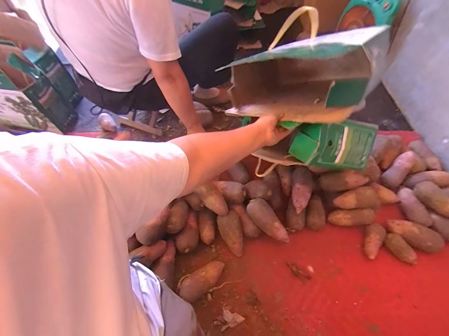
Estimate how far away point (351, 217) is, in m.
0.794
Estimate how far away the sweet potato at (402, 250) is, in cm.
77.0
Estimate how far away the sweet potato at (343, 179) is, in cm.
82.4
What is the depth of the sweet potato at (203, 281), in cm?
72.1
